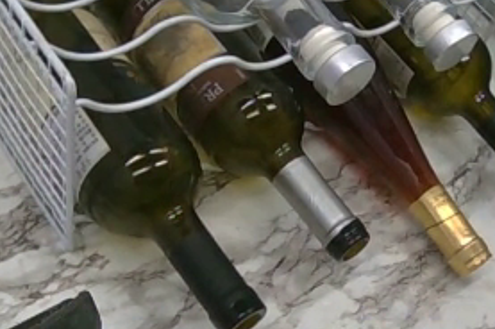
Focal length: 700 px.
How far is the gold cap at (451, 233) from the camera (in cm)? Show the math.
Real span ~ 6.4 cm
Edge pixels: (422, 195), (478, 269)
Span in pixels = sqrt((478 - 422)**2 + (269 - 195)**2) = 93 px
Depth = focal length * real span / span in pixels = 700 * 6.4 / 93 = 48.2 cm
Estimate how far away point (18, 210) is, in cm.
43.4
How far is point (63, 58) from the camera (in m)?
0.372
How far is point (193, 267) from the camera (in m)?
0.388
